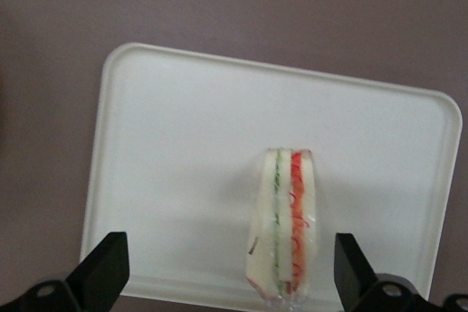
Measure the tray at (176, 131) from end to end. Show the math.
True size: about 38.5 cm
Edges: (92, 163), (444, 219)
Size in the image = sqrt((444 - 92)^2 + (219 - 163)^2) = 356 px
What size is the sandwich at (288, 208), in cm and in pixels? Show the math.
True size: about 15.1 cm
Edges: (272, 303), (298, 150)
Size in the image = sqrt((298 - 272)^2 + (303 - 150)^2) = 155 px
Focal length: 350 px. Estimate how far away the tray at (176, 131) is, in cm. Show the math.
Depth = focal length * true size / size in the image = 350 * 38.5 / 356 = 37.9 cm
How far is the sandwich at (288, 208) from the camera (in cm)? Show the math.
Depth = focal length * true size / size in the image = 350 * 15.1 / 155 = 34.1 cm
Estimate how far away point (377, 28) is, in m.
0.370
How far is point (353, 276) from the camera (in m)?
0.116
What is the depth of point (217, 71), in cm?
36.7
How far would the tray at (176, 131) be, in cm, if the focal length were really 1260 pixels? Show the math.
Depth = focal length * true size / size in the image = 1260 * 38.5 / 356 = 136.3 cm
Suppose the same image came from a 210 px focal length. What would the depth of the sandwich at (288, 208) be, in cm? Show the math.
Depth = focal length * true size / size in the image = 210 * 15.1 / 155 = 20.5 cm
